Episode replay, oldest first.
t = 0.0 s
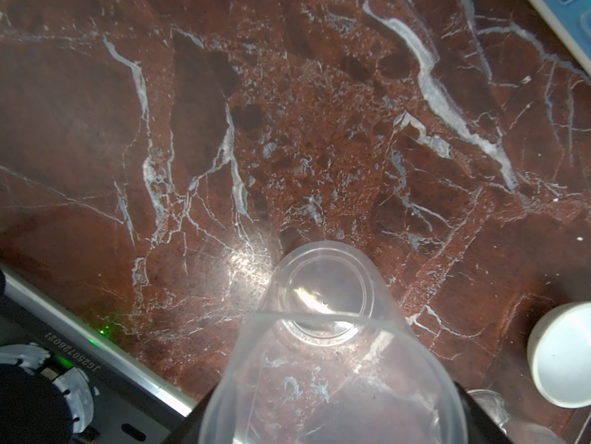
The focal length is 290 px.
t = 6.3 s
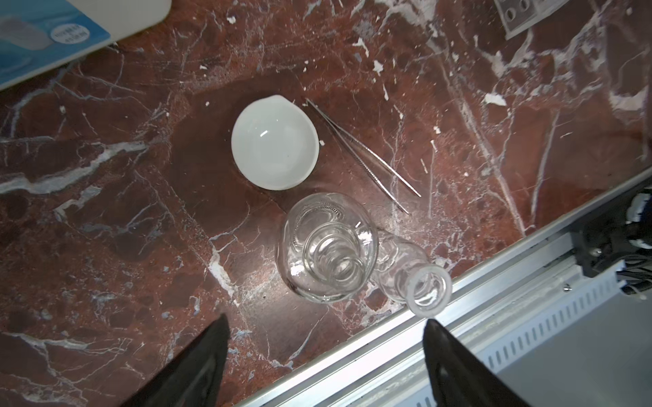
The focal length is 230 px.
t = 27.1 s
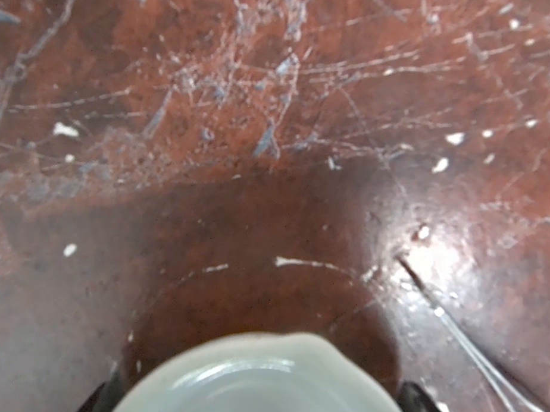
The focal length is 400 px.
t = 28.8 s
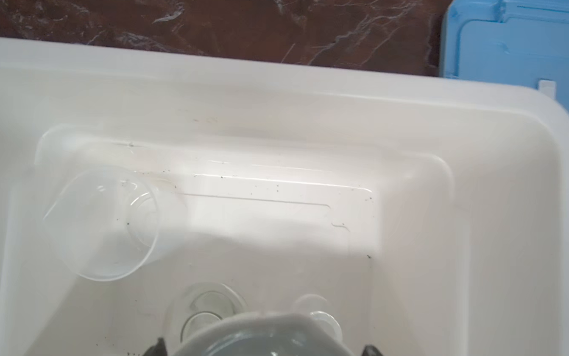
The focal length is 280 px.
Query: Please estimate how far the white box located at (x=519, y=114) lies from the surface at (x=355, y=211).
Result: About 17.6 cm, straight-line.
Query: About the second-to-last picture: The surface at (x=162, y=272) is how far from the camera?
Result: It's 9.3 cm away.
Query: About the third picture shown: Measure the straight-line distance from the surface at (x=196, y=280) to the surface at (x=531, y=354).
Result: Around 8.3 cm, point to point.
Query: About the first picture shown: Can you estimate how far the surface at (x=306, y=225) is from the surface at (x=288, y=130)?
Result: Just about 5.0 cm.
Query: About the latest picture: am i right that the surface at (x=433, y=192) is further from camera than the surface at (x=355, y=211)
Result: no
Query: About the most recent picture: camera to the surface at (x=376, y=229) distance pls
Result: About 30.8 cm from the camera.
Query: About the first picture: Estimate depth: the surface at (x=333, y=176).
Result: Approximately 16.3 cm.
